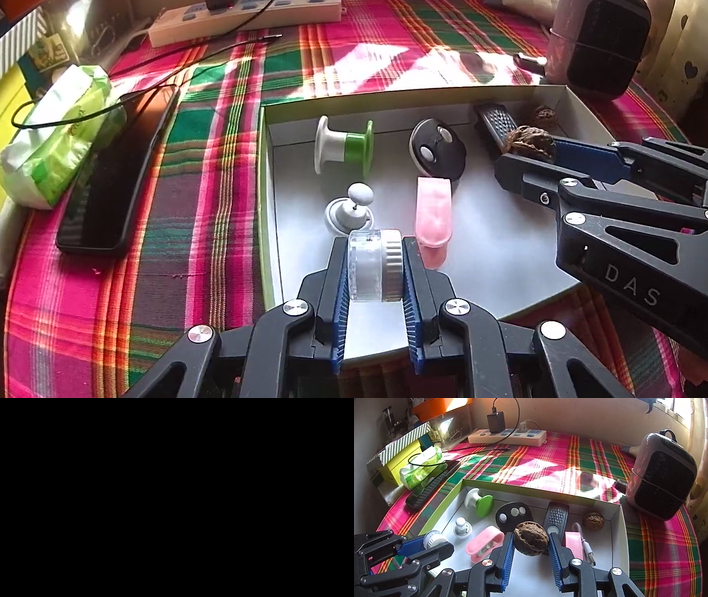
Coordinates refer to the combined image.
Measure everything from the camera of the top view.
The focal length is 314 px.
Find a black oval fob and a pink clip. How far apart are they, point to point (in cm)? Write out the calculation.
Black oval fob: pixel (436, 147), depth ≈ 18.2 cm
Pink clip: pixel (432, 215), depth ≈ 14.8 cm
Difference across the image ≈ 3.6 cm
Depth difference = 18.2 - 14.8 = 3.4 cm
Distance = √(difference across the image² + depth difference²) = √(3.6² + 3.4²) = 5.0 cm
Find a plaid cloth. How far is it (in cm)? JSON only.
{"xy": [187, 228], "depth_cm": 16.1}
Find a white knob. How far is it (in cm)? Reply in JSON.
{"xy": [349, 210], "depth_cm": 15.1}
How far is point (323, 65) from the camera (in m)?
0.279
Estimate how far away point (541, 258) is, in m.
0.161
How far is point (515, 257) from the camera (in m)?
0.161
